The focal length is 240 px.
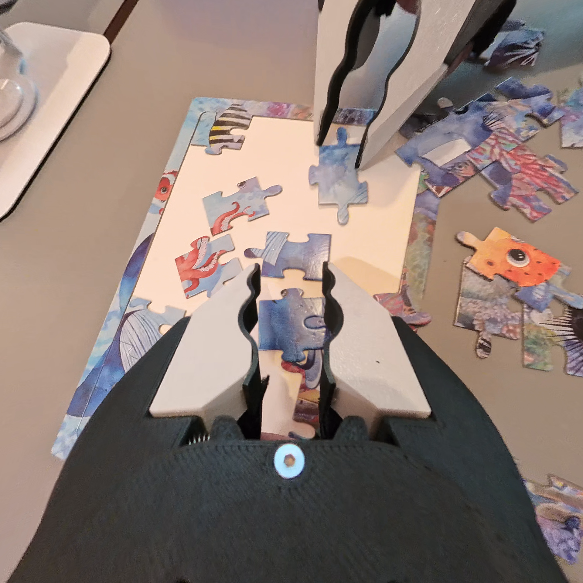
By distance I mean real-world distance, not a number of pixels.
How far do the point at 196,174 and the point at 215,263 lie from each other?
0.267 feet

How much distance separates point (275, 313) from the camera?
0.167 m

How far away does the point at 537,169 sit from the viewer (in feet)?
0.530

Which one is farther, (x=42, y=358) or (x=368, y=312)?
(x=42, y=358)

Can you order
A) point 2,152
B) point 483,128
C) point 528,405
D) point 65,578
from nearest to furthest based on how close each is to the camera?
point 65,578
point 528,405
point 483,128
point 2,152

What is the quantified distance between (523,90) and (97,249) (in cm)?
34.3

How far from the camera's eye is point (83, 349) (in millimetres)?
183

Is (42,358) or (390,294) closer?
(390,294)

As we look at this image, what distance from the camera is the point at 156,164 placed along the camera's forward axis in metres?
0.211

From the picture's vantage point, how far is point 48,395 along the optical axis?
178 millimetres

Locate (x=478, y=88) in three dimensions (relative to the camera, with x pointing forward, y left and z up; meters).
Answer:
(0.181, -0.138, 0.150)

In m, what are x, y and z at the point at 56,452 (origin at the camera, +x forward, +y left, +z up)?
(0.168, 0.162, -0.111)

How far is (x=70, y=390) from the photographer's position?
177 millimetres

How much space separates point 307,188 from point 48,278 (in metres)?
0.223

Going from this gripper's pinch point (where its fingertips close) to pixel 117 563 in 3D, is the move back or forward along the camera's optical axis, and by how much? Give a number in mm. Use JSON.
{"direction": "back", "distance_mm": 114}

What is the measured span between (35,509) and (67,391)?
0.243 ft

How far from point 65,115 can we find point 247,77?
18.2 cm

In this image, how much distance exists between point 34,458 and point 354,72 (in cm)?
37.6

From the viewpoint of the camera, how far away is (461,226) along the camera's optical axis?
162 mm

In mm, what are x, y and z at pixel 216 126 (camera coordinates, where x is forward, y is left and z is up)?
(210, 65, 142)

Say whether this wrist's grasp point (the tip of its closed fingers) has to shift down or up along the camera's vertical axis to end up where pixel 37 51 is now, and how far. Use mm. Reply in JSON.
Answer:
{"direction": "up", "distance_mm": 244}

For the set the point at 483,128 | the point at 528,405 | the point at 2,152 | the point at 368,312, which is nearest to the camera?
the point at 368,312

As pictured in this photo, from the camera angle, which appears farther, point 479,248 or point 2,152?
point 2,152

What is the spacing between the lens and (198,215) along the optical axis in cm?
19.4

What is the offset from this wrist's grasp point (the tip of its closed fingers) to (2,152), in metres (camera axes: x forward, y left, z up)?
(0.086, 0.281, 0.119)

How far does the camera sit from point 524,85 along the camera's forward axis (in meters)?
0.176

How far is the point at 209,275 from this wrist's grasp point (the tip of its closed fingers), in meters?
0.067
